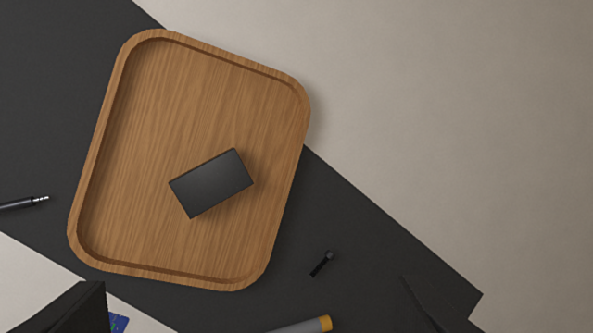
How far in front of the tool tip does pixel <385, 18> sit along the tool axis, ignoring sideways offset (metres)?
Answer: Pixel <385, 18> is 0.368 metres ahead.
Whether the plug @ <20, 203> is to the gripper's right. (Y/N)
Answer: N.
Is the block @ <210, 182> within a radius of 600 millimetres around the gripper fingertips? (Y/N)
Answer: Y.
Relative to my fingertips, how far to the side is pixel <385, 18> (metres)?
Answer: About 0.132 metres right.
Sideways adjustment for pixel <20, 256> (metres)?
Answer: Should be 0.249 metres left.
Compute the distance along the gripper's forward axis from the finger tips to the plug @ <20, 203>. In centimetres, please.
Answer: Approx. 23.1 centimetres.
